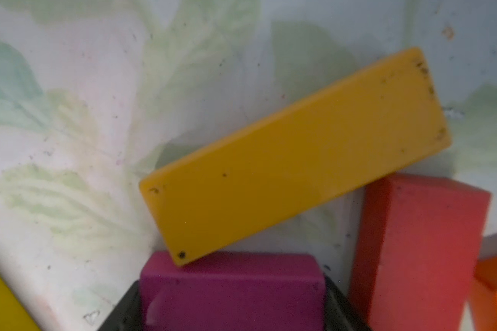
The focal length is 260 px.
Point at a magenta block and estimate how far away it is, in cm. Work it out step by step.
Pixel: (233, 304)
Endpoints: (141, 302), (323, 308)
Size in the image = √((323 - 141)² + (308 - 302)²) = 182 px
Physical size ≈ 5.7 cm
Depth = focal length × physical size / size in the image = 260 × 5.7 / 182 = 8.1 cm
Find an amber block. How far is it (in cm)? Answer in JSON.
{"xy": [294, 158], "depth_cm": 7.6}
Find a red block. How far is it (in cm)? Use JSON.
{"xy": [417, 253], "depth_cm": 7.9}
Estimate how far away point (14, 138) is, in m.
0.096
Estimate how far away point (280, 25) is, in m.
0.085
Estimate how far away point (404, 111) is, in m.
0.072
